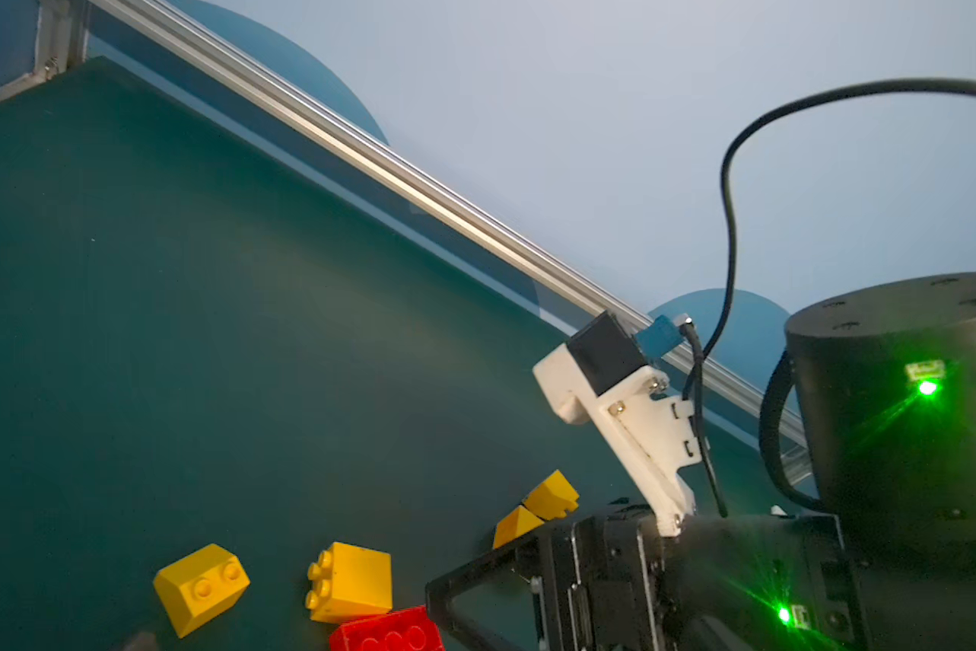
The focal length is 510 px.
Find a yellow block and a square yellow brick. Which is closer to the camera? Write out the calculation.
Yellow block: pixel (203, 582), depth ≈ 24.8 cm
Square yellow brick: pixel (563, 496), depth ≈ 42.8 cm
Compare the depths: 24.8 < 42.8
Closer: yellow block
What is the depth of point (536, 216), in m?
0.655
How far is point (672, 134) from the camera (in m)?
0.584
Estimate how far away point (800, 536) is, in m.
0.169
